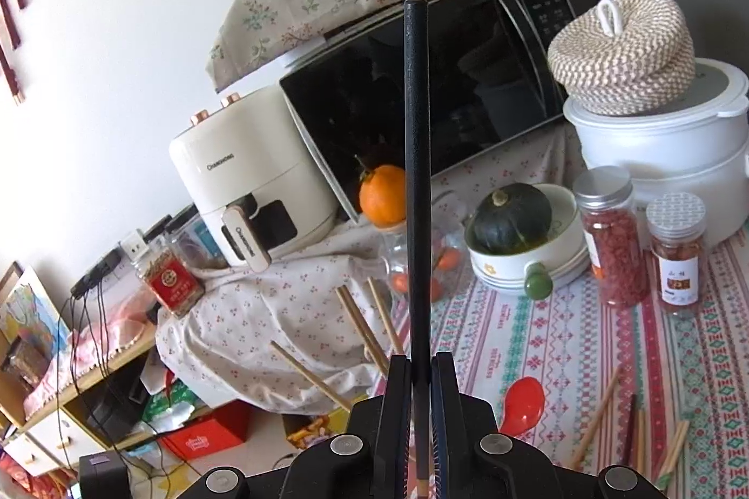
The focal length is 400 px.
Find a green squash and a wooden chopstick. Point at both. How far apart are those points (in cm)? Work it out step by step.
Green squash: at (511, 221), depth ≈ 45.1 cm
Wooden chopstick: at (577, 455), depth ≈ 28.7 cm
Difference across the image ≈ 20.9 cm
Depth difference = 45.1 - 28.7 = 16.4 cm
Total distance = √(difference across the image² + depth difference²) = √(20.9² + 16.4²) = 26.6 cm
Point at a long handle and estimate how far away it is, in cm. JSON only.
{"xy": [418, 189], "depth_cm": 9.7}
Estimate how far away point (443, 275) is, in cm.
57.8
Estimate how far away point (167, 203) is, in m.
0.85
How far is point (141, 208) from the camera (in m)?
0.85
